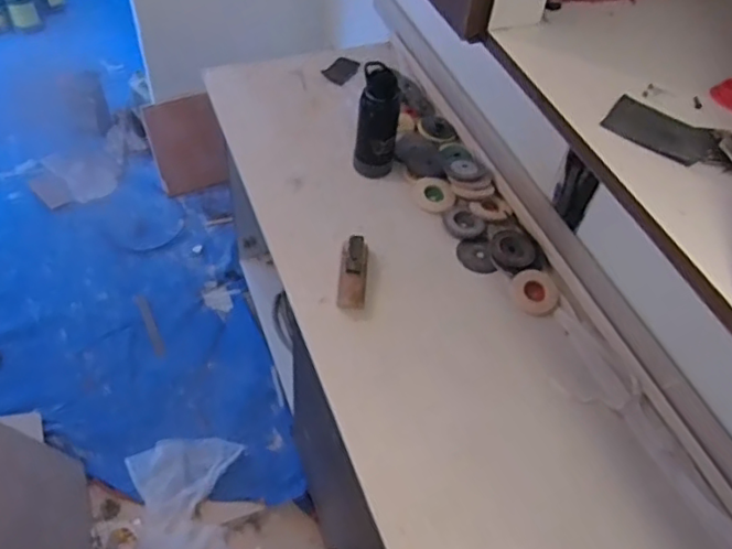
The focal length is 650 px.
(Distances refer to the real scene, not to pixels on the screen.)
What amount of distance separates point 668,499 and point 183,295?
5.748ft

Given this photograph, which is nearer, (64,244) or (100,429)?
(100,429)

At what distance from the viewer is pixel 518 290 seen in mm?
1319

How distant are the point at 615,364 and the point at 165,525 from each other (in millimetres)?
1307

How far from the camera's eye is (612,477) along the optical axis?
1132 millimetres

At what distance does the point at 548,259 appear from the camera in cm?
139.1

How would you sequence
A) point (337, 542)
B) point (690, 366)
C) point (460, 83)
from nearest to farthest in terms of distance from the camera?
1. point (690, 366)
2. point (337, 542)
3. point (460, 83)

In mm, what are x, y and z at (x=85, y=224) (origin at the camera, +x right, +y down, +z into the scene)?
(-1116, -200, 2569)

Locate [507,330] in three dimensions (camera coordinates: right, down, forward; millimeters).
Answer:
(279, 110, 1273)

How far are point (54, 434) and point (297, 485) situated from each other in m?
0.770

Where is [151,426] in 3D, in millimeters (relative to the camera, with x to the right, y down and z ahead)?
(-682, 482, 2053)

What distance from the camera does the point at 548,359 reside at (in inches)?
48.98

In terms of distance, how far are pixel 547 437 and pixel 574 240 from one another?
43.2cm

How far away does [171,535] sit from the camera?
5.936 feet

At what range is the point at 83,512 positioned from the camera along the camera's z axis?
1.755 metres

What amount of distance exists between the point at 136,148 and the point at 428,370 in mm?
2055

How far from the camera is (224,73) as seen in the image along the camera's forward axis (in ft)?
5.526

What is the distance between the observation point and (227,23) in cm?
241.8

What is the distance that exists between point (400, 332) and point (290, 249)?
0.298 m

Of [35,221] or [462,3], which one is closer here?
[462,3]

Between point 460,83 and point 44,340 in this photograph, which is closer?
point 460,83

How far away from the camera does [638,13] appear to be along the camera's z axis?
80.6 centimetres

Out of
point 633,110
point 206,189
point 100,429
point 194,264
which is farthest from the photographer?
point 206,189
